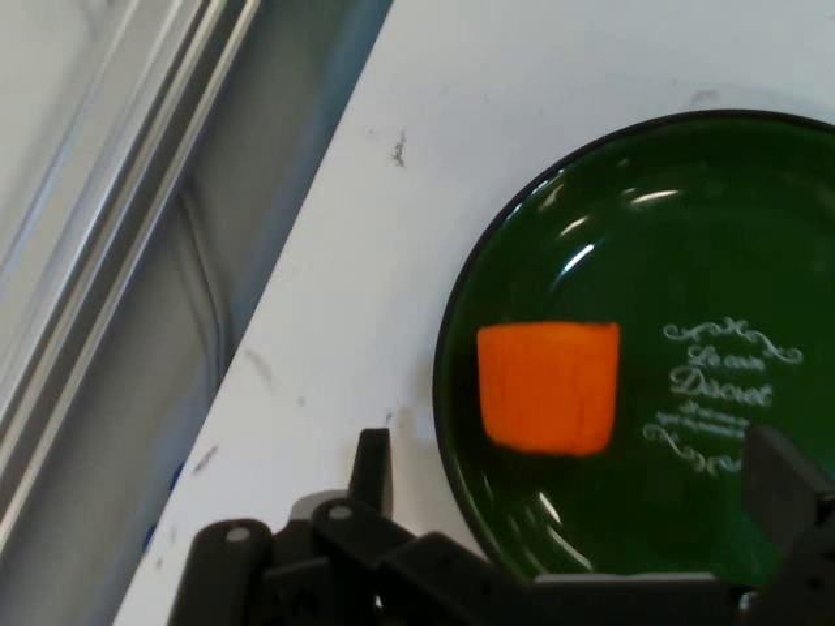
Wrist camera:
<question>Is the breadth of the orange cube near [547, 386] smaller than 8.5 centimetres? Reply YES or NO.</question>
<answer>YES</answer>
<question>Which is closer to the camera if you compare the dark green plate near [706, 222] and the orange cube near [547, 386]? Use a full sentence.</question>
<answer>Of the orange cube near [547, 386] and the dark green plate near [706, 222], the one nearer the lens is the orange cube.</answer>
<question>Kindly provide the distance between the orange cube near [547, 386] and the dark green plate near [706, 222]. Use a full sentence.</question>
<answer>Measured point to point, the orange cube near [547, 386] and the dark green plate near [706, 222] are 11.3 centimetres apart.</answer>
